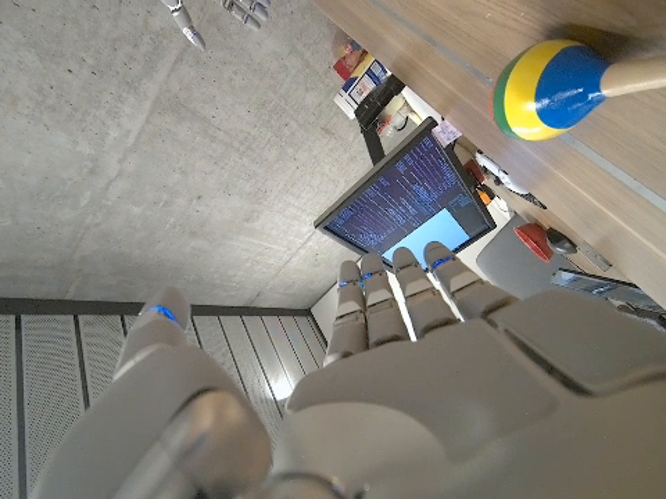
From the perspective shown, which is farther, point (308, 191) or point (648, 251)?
point (308, 191)

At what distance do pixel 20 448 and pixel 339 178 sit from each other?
1.752m

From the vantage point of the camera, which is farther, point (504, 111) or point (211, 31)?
point (211, 31)

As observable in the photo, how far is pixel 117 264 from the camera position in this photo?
1.414 metres

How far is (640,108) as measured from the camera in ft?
0.707

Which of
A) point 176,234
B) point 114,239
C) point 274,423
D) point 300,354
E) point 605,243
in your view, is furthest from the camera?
point 300,354

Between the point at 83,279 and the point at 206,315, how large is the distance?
722 mm

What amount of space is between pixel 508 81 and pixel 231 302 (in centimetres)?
215.6

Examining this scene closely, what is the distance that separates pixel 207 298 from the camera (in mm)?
1969

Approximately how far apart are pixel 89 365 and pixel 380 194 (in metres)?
1.419

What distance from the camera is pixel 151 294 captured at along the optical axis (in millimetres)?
1676

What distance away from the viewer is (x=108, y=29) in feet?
2.892

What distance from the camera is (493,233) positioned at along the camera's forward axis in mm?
2200

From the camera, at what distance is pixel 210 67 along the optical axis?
1.092 m

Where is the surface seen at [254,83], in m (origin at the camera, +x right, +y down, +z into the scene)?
(-0.309, -0.592, 1.214)

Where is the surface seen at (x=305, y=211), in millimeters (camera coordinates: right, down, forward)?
(-174, -214, 1917)

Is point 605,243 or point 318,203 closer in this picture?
point 605,243

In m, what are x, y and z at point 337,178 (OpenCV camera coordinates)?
(0.023, -0.392, 1.876)

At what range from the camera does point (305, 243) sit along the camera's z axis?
2154 mm

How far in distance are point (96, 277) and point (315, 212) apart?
1.216m

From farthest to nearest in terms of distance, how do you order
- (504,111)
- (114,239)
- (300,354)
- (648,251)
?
(300,354), (114,239), (648,251), (504,111)

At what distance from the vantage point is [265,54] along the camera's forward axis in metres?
1.169

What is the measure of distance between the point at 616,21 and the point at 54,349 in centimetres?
177.2
